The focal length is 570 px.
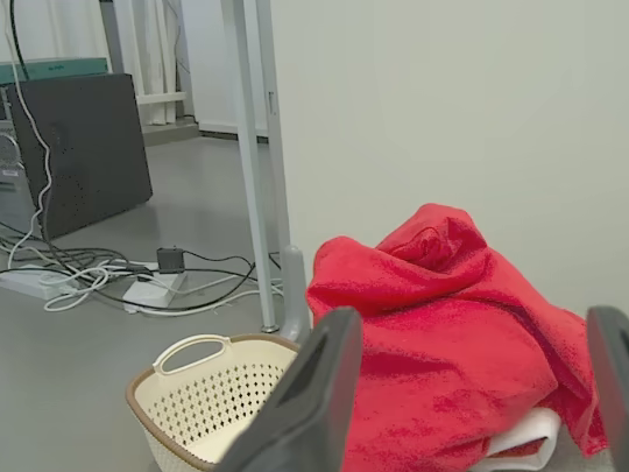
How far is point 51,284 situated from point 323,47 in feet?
3.572

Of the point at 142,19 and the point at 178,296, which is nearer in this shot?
the point at 178,296

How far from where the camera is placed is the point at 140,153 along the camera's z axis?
8.214 ft

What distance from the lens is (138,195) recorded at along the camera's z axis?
2529 mm

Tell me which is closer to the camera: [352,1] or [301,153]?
[352,1]

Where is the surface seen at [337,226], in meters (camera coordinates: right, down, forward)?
(0.042, -0.016, 1.049)

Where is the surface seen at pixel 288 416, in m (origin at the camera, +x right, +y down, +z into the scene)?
(-0.004, 0.026, 0.084)

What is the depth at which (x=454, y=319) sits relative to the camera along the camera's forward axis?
0.308 metres

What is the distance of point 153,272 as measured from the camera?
169.6 cm

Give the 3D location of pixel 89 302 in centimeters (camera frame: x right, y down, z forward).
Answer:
(-55.7, 17.6, 165.5)

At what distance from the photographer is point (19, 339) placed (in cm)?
148.5

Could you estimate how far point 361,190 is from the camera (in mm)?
1010

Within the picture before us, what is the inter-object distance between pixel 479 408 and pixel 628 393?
19.9 centimetres

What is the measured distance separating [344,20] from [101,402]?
826 millimetres

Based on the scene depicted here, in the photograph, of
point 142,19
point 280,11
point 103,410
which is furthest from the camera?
point 142,19

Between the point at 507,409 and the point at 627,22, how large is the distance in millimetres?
647

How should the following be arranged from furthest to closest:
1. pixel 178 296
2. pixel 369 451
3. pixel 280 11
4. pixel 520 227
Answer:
pixel 178 296, pixel 280 11, pixel 520 227, pixel 369 451

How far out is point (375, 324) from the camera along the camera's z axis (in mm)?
335

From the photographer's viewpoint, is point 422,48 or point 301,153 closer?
point 422,48

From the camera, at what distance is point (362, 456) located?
0.874 ft

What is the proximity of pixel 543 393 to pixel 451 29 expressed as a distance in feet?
2.262

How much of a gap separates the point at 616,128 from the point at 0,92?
1.793m

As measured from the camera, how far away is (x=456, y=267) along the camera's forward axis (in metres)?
0.351
